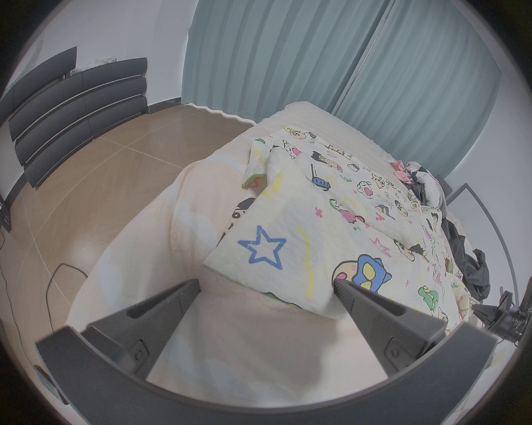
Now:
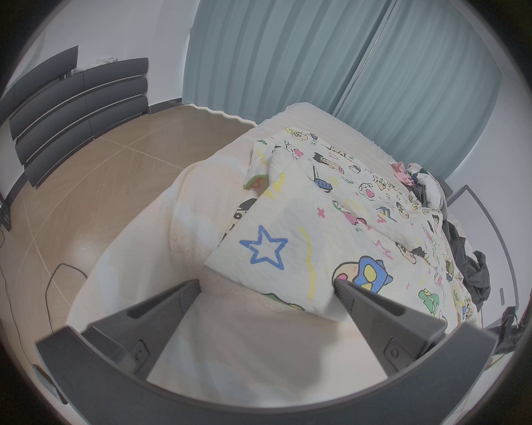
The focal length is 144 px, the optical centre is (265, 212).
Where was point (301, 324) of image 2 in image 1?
[299, 320]
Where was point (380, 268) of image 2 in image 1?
[379, 266]
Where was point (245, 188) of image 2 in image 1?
[243, 187]
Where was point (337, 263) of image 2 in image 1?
[337, 262]
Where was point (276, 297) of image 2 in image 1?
[274, 296]
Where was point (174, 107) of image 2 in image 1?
[174, 107]
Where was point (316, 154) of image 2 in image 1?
[314, 153]
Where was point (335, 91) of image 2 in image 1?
[334, 89]
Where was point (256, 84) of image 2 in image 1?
[255, 83]
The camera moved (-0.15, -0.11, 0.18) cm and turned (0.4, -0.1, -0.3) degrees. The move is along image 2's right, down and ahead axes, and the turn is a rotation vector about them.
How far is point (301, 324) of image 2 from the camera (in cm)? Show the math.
Same point in image 1: (299, 320)
Lens distortion: too large to triangulate
Depth by eye ≈ 7.3 cm
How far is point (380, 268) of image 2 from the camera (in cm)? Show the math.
Same point in image 1: (379, 266)
Lens distortion: too large to triangulate
Depth by eye ≈ 9.6 cm
